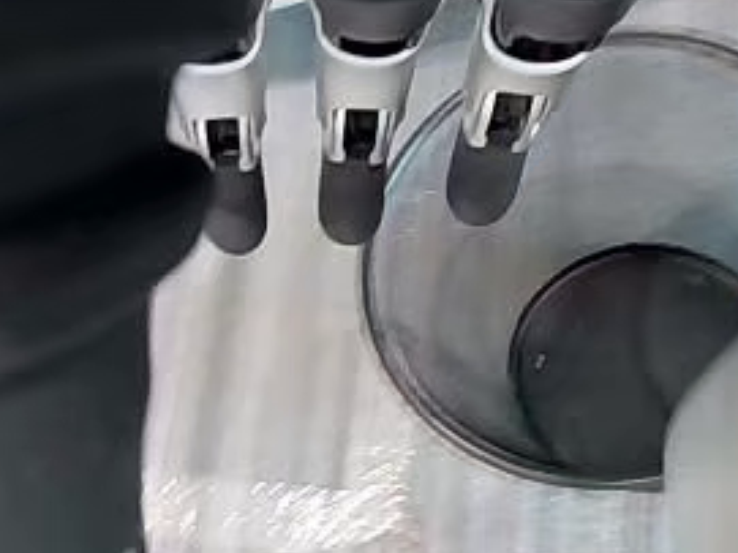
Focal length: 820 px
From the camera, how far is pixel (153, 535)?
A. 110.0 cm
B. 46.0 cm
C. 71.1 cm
C.
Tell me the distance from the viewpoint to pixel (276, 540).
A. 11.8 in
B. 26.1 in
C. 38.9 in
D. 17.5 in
B.
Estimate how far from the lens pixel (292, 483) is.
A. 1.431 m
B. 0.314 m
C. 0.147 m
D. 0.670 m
D.
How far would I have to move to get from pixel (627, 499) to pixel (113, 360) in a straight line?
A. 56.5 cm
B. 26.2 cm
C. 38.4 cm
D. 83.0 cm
A.
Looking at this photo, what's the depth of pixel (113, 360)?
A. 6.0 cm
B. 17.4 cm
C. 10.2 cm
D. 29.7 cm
A.
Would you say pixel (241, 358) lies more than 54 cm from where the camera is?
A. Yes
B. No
A.
